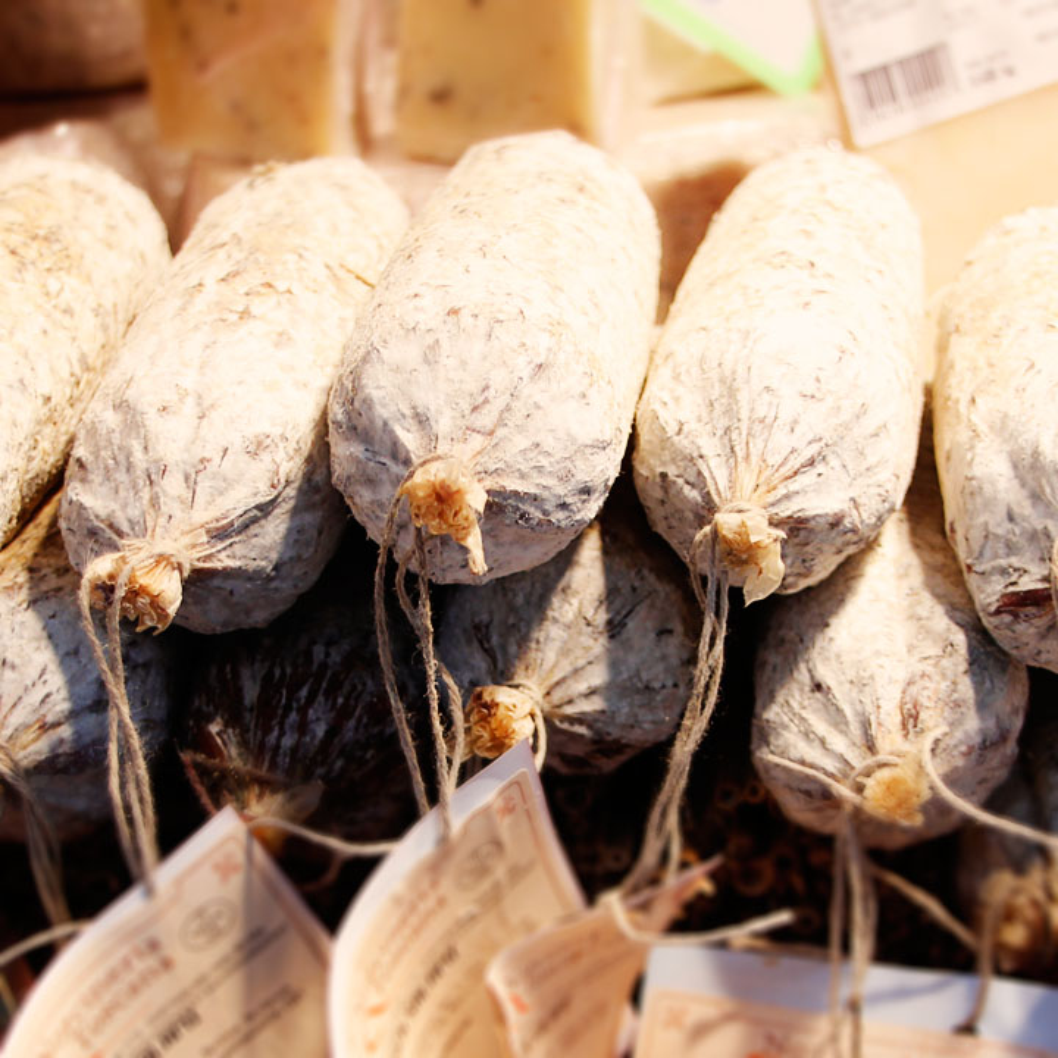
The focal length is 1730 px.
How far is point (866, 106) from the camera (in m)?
0.515
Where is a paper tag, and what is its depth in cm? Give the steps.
Location: (581, 976)
Edges: (510, 1041), (701, 869)
Size in pixels = √((701 − 510)² + (1041 − 869)²) = 257 px
Actual size ≈ 5.2 cm
Distance = focal length × actual size ÷ size in pixels = 1730 × 5.2 ÷ 257 = 35.0 cm
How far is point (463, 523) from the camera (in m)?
0.318
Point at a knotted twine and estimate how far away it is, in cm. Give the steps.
Location: (431, 663)
Edges: (404, 475), (445, 836)
Size in pixels = √((445 − 404)² + (836 − 475)²) = 363 px
Actual size ≈ 7.2 cm
Distance = focal length × actual size ÷ size in pixels = 1730 × 7.2 ÷ 363 = 34.3 cm
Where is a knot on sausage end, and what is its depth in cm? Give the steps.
Location: (448, 506)
Edges: (423, 463), (487, 567)
Size in pixels = √((487 − 423)² + (567 − 463)²) = 122 px
Actual size ≈ 2.2 cm
Distance = focal length × actual size ÷ size in pixels = 1730 × 2.2 ÷ 122 = 31.2 cm
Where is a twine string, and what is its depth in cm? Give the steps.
Location: (692, 717)
Edges: (648, 882), (710, 523)
Size in pixels = √((710 − 648)² + (882 − 523)²) = 364 px
Actual size ≈ 7.3 cm
Distance = focal length × actual size ÷ size in pixels = 1730 × 7.3 ÷ 364 = 34.7 cm
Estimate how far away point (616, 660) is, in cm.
37.5
